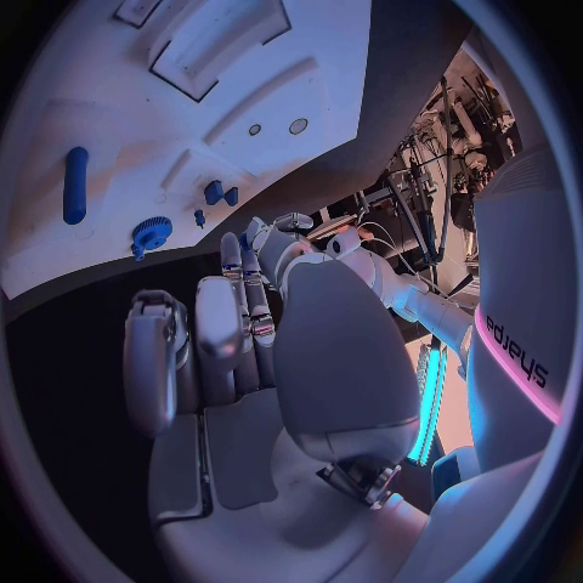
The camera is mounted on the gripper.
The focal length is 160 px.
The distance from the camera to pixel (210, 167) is 146mm.
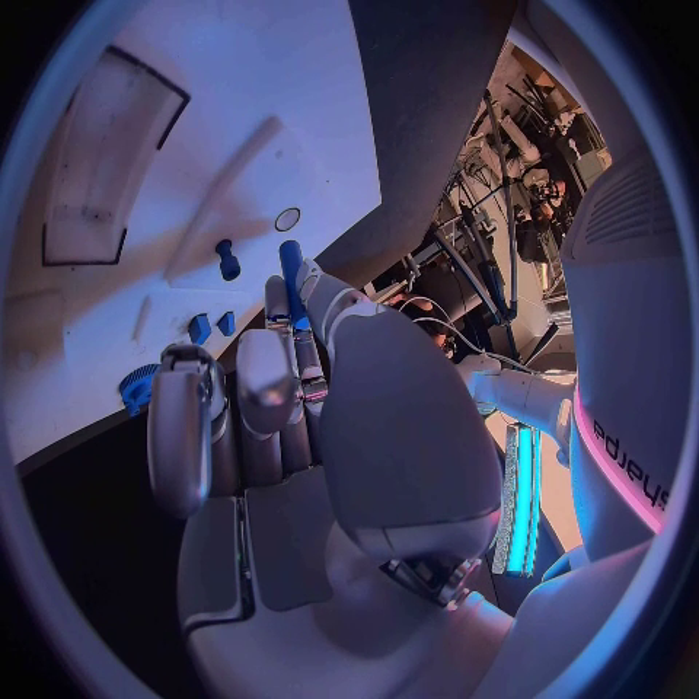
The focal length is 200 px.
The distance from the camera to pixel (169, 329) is 133mm.
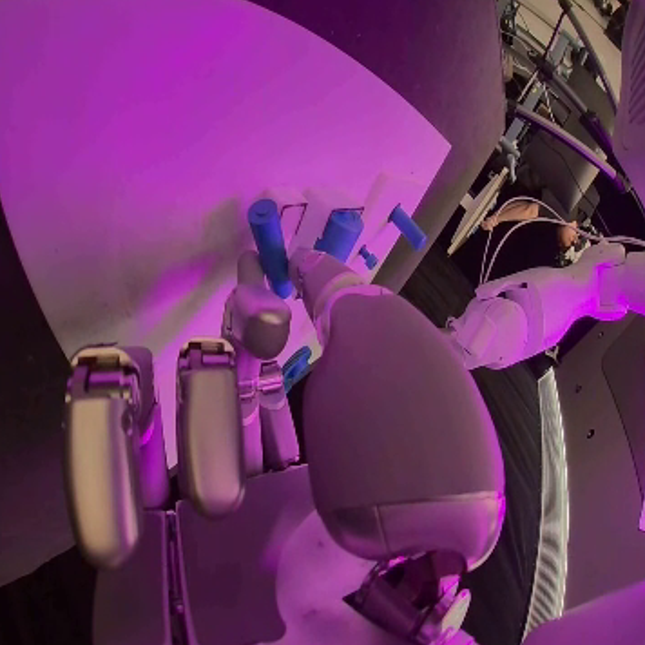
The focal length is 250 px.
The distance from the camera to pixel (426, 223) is 457mm.
